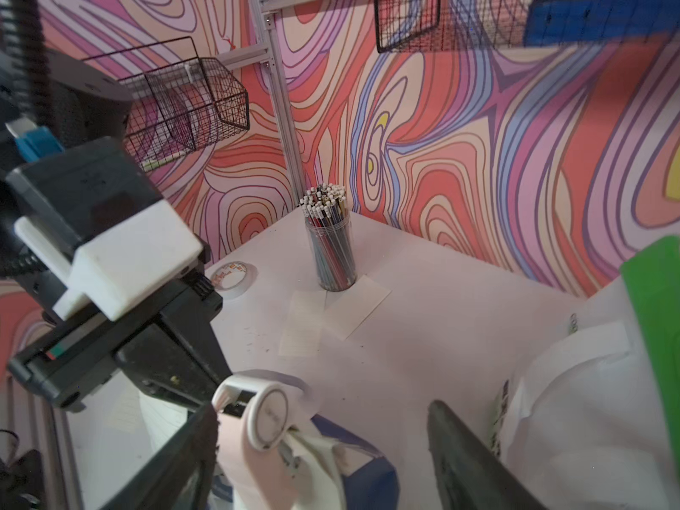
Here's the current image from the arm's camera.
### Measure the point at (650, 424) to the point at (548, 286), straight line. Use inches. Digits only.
17.3

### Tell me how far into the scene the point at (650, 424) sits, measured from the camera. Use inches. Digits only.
6.0

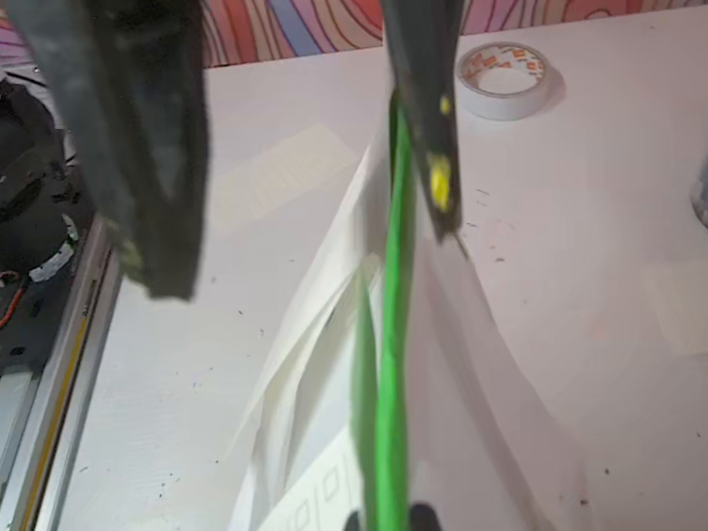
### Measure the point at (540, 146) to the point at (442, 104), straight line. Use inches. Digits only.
19.1

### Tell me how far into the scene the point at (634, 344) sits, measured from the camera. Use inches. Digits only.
16.7

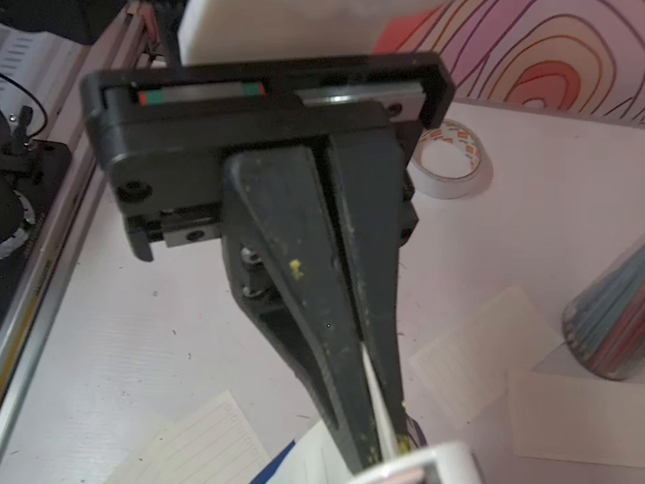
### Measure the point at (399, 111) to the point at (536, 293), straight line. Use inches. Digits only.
14.2

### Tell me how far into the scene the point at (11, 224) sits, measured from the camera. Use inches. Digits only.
16.5

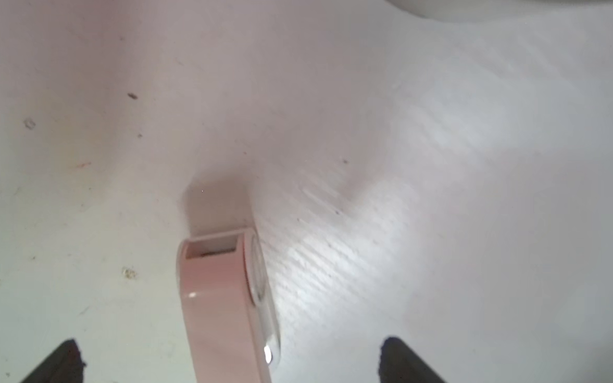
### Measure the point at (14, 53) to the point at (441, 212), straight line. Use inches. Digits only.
6.7

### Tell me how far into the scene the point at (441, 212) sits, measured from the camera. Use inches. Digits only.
5.6

